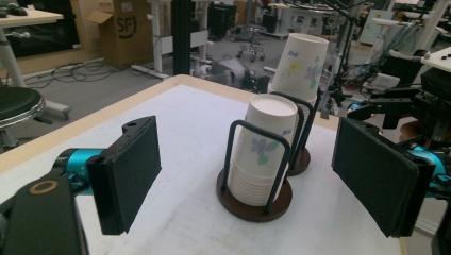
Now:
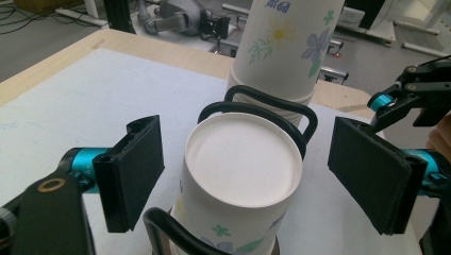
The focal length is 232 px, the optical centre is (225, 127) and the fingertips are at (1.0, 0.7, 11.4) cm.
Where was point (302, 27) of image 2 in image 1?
[304, 63]
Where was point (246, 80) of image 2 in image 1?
[277, 89]
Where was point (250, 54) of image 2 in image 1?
[280, 76]
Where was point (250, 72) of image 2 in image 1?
[279, 85]
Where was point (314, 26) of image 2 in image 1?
[310, 63]
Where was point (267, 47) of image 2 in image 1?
[288, 72]
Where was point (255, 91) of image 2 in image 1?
[281, 93]
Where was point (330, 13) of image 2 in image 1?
[317, 57]
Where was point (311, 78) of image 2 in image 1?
[311, 90]
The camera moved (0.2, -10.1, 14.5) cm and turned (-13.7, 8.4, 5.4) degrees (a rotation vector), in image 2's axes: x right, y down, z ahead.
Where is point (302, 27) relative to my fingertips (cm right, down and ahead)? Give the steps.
Match in image 1: (304, 63)
Lens distortion: small
With the camera's turn undone = (304, 63) rotated by (13.7, -8.4, -5.4) degrees = (264, -5)
Shift in x = 264 - 302 = -38 px
Pixels from centre = 264 - 225 = 39 px
Depth = (focal length * move right - pixels from centre * move ahead) / shift = (232 * 0.2 - 39 * 14.5) / (-38) = (46.4 - 565.5) / (-38) = -519.1 / (-38) = 13.7 cm
Right of the camera = (x - centre x) * depth / focal length = (302 - 225) * 13.7 / 232 = 4.5 cm
Down from the camera = (y - centre y) * depth / focal length = (27 - 127) * 13.7 / 232 = -5.9 cm
From the fingertips = (right, down, depth) - fingertips = (4.5, -5.9, 13.7) - (1.0, 0.7, 11.4) = (3.5, -6.6, 2.3) cm
Between the fingers? no
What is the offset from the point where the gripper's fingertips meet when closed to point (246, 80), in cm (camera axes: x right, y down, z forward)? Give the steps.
Match in image 1: (277, 89)
Lens distortion: small
With the camera's turn undone = (277, 89) rotated by (13.7, -8.4, -5.4) degrees = (238, 27)
Shift in y = 27 - 80 = -53 px
Pixels from centre = 27 - 127 = -100 px
Depth = (focal length * move down - pixels from centre * move ahead) / shift = (232 * (-10.1) - (-100) * 14.5) / (-53) = (-2343.2 - (-1450)) / (-53) = -893.2 / (-53) = 16.9 cm
Right of the camera = (x - centre x) * depth / focal length = (246 - 225) * 16.9 / 232 = 1.5 cm
Down from the camera = (y - centre y) * depth / focal length = (80 - 127) * 16.9 / 232 = -3.4 cm
From the fingertips = (right, down, depth) - fingertips = (1.5, -3.4, 16.9) - (1.0, 0.7, 11.4) = (0.5, -4.1, 5.5) cm
Between the fingers? no
